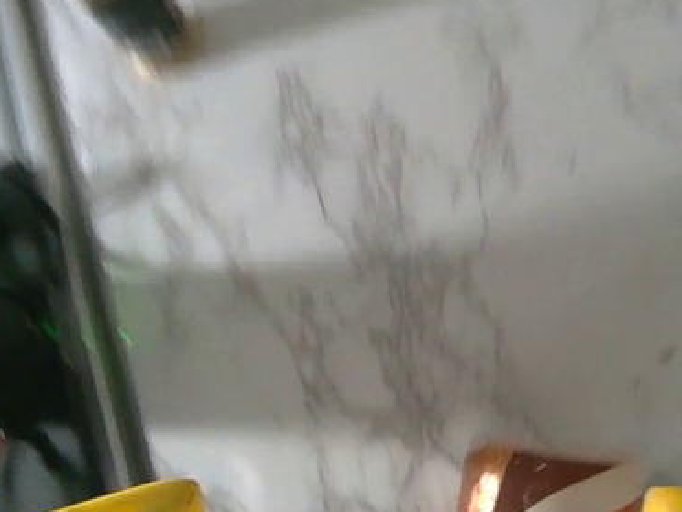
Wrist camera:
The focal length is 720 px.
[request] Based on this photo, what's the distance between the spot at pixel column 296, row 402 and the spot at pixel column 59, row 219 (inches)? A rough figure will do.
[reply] 6 in
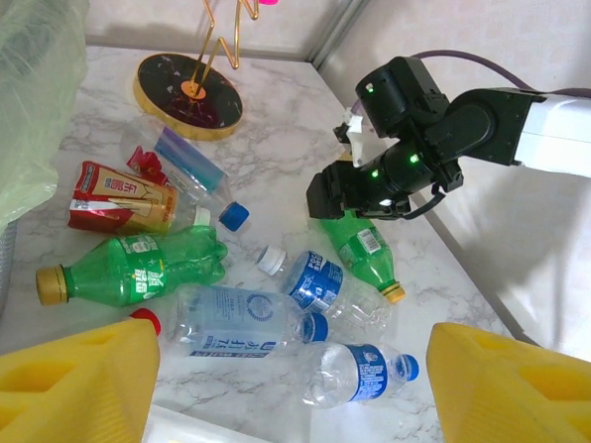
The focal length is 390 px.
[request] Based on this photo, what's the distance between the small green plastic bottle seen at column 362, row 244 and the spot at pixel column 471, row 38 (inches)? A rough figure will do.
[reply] 17 in
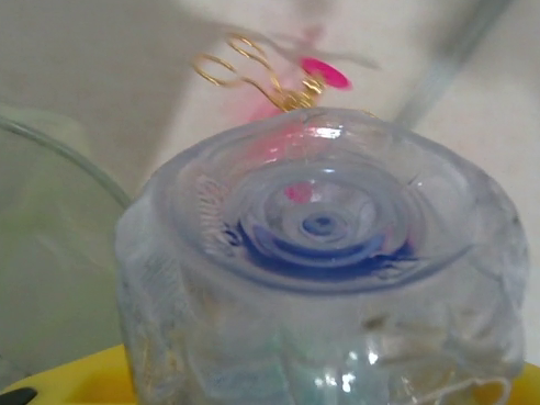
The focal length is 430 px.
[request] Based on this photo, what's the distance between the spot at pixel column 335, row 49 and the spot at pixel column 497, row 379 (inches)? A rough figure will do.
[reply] 25 in
